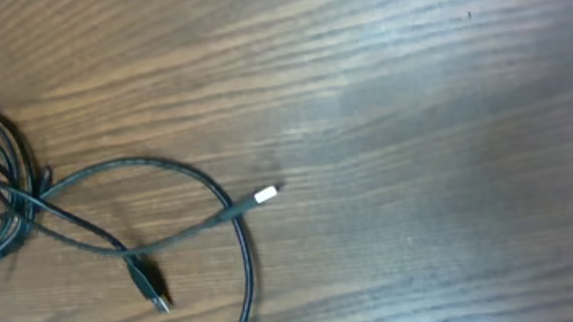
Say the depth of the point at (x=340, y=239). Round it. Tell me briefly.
31 cm, roughly.
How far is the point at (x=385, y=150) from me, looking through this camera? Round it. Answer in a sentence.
It's 29 cm away.
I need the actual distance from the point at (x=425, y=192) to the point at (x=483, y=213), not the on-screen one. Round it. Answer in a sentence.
They're about 3 cm apart.
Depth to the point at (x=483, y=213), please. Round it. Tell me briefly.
Close to 29 cm.
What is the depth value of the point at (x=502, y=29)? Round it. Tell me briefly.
About 27 cm.
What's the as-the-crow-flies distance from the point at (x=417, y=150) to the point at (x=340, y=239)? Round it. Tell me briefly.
Estimated: 7 cm.
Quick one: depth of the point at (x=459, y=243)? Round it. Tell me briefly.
Close to 29 cm.
